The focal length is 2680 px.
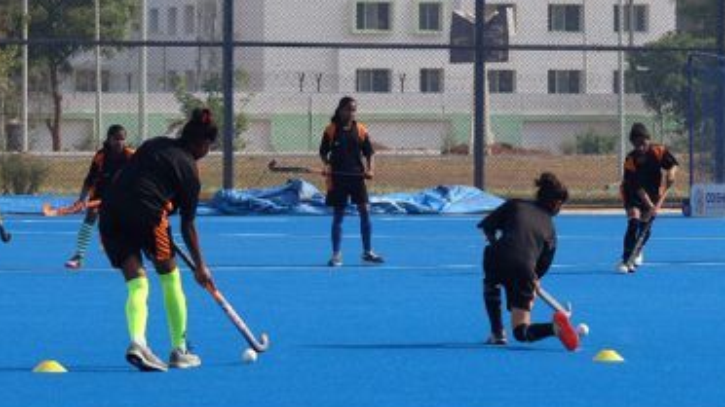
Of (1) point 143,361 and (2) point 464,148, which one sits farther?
(2) point 464,148

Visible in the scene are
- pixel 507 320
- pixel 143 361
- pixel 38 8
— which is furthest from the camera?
pixel 38 8

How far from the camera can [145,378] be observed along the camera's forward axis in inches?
585

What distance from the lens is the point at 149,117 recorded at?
76.1 meters

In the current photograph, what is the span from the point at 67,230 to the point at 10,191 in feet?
23.0

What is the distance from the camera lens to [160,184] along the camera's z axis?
15.4 meters

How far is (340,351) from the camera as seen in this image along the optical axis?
54.5 feet

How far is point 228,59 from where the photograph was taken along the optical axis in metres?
36.4

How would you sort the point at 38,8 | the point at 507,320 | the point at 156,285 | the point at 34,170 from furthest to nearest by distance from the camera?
the point at 38,8
the point at 34,170
the point at 156,285
the point at 507,320

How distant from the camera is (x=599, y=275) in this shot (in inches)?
956

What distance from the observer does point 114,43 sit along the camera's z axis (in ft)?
119

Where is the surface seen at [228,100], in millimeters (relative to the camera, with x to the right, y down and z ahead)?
(-1802, -1395, 36228)

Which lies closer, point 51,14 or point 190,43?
point 190,43

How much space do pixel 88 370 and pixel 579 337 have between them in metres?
3.60

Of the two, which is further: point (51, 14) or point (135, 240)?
point (51, 14)

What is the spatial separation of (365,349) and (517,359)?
1.15 m

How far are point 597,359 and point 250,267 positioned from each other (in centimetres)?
947

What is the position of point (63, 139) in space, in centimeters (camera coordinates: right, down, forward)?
(-838, -181, 7536)

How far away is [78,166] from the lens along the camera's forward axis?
60.7m

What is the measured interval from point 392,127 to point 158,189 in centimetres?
6451

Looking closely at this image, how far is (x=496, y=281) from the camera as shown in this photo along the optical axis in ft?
55.5

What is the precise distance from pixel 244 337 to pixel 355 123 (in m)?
10.3

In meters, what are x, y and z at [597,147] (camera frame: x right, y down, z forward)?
(6.92, -1.66, 78.82)
